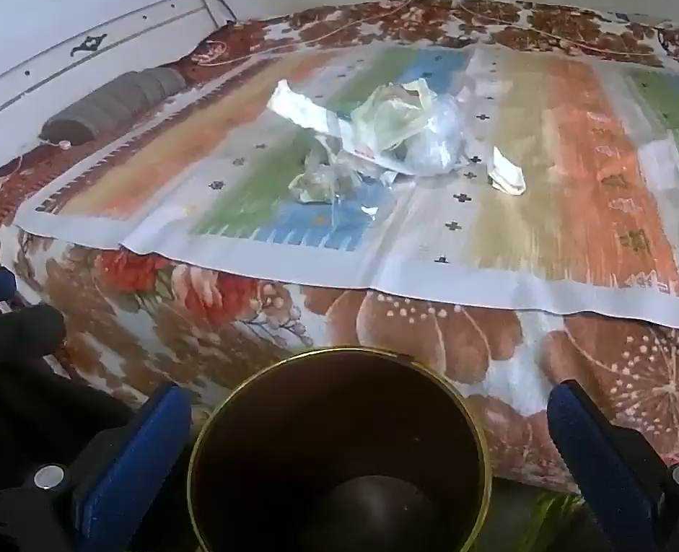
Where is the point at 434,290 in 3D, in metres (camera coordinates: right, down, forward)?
(0.083, 0.013, 0.382)

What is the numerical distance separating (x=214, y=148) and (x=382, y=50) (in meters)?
0.607

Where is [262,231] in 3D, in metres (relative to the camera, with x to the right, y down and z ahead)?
(-0.087, -0.049, 0.492)

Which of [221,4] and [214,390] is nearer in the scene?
[214,390]

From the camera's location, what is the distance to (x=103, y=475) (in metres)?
0.076

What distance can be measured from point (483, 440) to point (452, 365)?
0.075 meters

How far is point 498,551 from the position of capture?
25.03 inches

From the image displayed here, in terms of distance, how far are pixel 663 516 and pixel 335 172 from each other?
475 millimetres

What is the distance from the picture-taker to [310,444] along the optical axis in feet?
1.600

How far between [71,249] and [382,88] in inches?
19.00

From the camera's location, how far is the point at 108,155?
0.795 meters

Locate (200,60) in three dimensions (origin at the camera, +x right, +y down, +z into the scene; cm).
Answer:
(-47.6, -71.8, 132.1)

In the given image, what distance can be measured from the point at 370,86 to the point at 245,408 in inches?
26.77

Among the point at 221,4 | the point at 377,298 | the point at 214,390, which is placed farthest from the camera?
the point at 221,4

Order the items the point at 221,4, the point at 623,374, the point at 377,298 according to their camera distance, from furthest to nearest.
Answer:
the point at 221,4 → the point at 377,298 → the point at 623,374

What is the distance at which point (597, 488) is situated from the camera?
7.9 centimetres

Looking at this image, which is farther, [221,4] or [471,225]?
[221,4]

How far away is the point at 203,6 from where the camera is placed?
1.470 meters

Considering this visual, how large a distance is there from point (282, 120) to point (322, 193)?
32.4cm

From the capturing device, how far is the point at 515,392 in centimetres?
35.7

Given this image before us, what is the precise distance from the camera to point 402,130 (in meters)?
0.476

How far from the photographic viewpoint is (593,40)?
953mm
